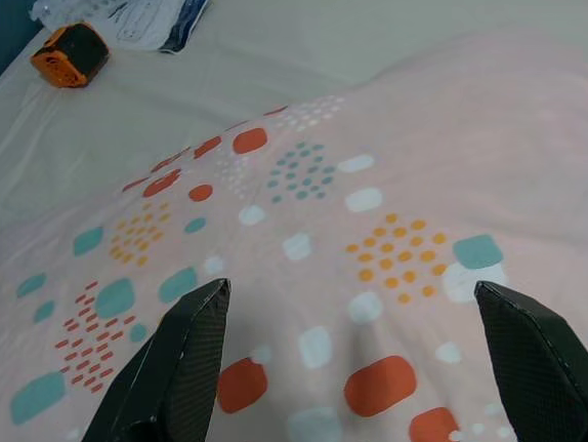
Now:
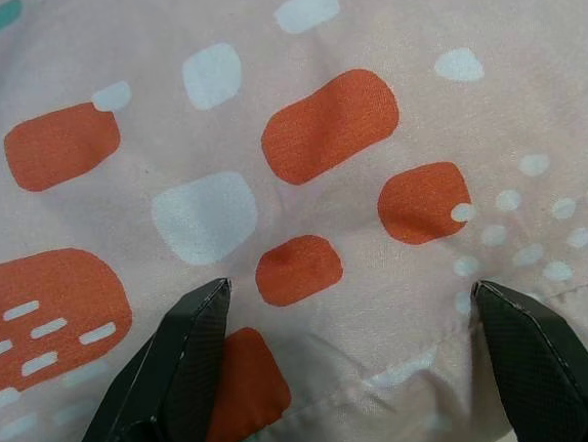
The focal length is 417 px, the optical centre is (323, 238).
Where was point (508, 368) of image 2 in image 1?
on the gripper
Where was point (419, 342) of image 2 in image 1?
out of view
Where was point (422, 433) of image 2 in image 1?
out of view
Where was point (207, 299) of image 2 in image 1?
on the gripper
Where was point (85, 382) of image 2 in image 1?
out of view
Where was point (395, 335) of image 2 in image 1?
out of view
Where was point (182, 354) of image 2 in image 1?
on the gripper
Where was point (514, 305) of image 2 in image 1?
on the gripper
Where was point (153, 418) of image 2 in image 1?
on the gripper
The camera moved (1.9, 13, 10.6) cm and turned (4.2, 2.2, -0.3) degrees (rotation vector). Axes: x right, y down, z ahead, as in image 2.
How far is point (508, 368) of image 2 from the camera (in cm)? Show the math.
Match in image 1: it moves with the camera, so can't triangulate
Depth ≈ 9.2 cm
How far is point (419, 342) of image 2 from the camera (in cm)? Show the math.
Match in image 1: out of view, so can't triangulate
Depth ≈ 10.0 cm
